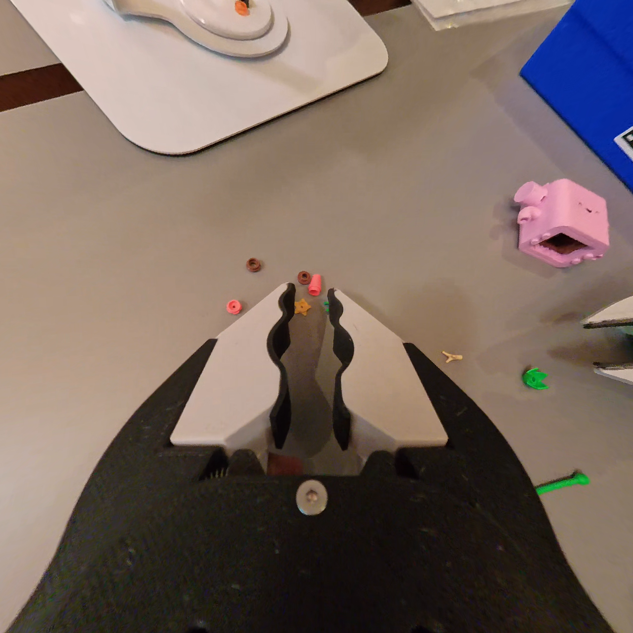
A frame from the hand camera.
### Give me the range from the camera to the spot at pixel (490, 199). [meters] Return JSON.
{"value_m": 0.219}

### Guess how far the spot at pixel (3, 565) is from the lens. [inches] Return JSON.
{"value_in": 3.9}

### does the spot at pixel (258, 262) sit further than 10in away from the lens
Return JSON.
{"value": false}

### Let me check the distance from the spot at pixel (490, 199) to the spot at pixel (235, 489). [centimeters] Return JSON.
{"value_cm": 26.6}

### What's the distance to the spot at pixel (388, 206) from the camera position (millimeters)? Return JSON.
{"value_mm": 190}

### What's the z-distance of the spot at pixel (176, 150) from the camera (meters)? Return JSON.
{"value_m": 0.154}

